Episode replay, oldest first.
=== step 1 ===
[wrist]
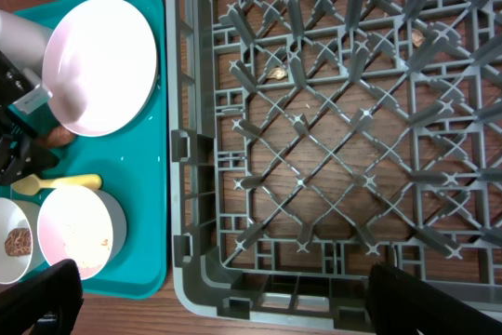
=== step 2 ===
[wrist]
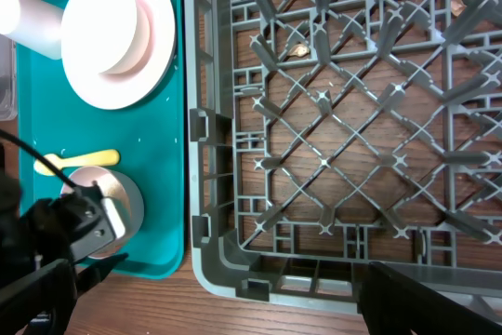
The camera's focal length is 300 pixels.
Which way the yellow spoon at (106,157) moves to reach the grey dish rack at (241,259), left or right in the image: right.
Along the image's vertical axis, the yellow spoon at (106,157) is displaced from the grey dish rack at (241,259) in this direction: up.
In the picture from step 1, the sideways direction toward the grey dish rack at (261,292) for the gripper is right.
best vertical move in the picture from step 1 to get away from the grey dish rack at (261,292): up
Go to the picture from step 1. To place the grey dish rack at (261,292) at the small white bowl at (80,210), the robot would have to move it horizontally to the left in the image.
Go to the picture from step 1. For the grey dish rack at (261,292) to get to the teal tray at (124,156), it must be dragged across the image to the left.
